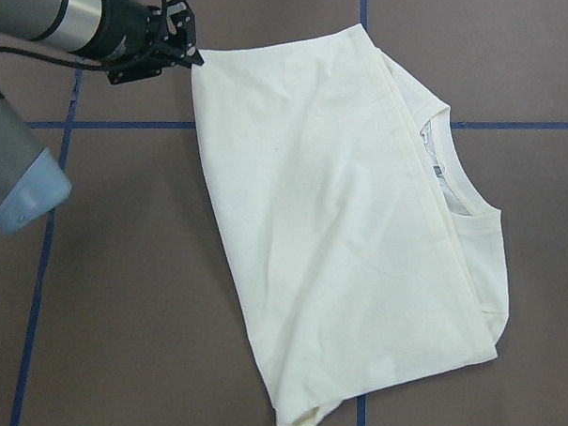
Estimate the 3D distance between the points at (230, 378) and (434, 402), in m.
0.243
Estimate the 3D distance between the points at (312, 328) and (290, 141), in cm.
25.9
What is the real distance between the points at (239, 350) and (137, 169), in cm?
28.3
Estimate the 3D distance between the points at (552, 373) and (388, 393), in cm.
19.9
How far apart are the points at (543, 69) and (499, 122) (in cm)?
11.0
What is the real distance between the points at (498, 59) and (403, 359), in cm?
44.6
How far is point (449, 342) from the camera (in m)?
0.787
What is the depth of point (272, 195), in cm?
85.1
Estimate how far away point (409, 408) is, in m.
0.768
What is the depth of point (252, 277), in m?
0.792
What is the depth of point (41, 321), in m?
0.797
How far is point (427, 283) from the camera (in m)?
0.816
